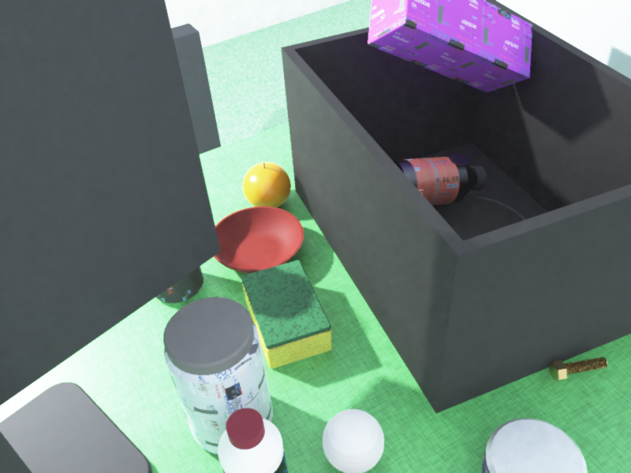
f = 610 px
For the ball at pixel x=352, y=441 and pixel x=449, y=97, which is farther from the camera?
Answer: Pixel x=449, y=97.
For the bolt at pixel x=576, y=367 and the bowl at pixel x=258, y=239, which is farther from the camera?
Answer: The bowl.
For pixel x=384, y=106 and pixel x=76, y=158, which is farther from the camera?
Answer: Pixel x=384, y=106.
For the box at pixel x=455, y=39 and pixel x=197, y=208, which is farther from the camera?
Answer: The box at pixel x=455, y=39.
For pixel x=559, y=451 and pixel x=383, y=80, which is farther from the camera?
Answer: Pixel x=383, y=80.
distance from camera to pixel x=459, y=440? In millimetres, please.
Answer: 590 millimeters.
